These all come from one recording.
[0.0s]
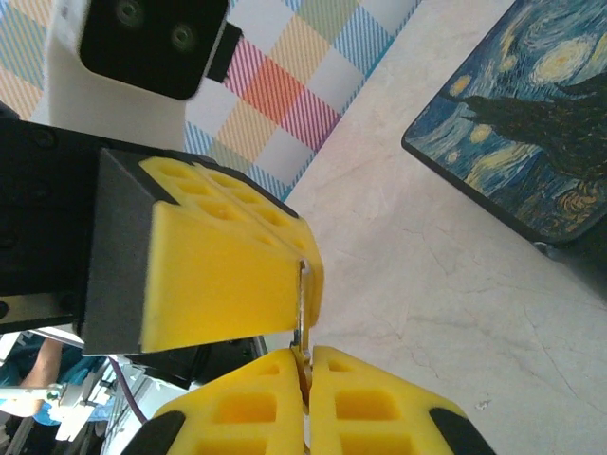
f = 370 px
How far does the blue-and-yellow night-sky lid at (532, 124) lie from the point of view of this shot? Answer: 20.2 cm
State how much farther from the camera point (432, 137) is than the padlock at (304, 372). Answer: 19.4 cm
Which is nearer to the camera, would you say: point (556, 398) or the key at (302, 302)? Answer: the key at (302, 302)
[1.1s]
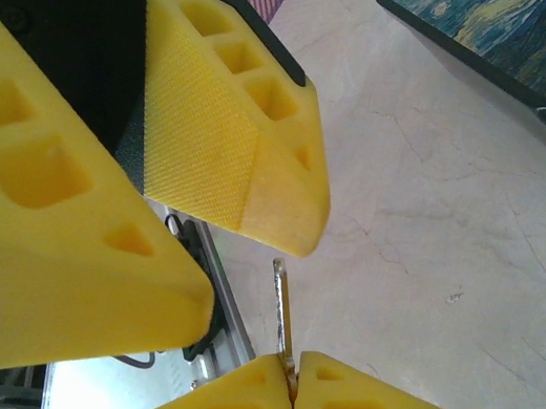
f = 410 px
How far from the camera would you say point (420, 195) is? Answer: 28.8 cm
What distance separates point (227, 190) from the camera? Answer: 9.7 cm
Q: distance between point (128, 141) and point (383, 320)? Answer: 21.5 cm
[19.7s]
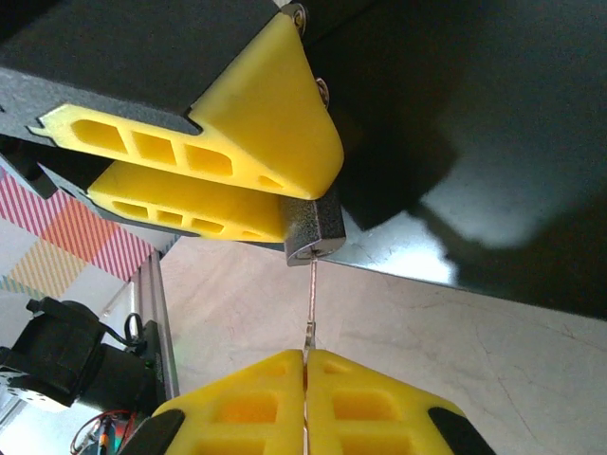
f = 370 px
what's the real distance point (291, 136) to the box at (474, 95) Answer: 3.8 cm
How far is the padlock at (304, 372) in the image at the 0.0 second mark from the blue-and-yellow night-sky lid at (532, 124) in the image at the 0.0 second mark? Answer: 19.8 cm
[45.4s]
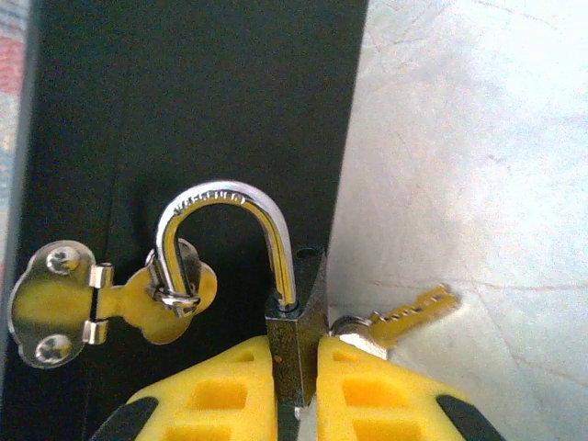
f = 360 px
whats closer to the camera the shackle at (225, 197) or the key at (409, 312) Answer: the shackle
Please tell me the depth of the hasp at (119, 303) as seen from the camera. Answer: 7.7 cm
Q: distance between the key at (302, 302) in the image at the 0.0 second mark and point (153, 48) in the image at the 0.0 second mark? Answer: 9.7 cm
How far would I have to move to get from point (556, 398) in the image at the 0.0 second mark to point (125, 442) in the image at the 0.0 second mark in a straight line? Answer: 83.8 cm
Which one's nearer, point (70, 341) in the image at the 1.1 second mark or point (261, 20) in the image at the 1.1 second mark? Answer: point (70, 341) in the image at the 1.1 second mark
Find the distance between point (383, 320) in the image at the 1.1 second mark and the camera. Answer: 27.2 cm
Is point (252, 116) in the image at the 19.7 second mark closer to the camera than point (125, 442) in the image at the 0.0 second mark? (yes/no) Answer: yes
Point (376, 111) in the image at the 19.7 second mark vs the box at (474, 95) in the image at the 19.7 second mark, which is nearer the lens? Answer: the box at (474, 95) in the image at the 19.7 second mark
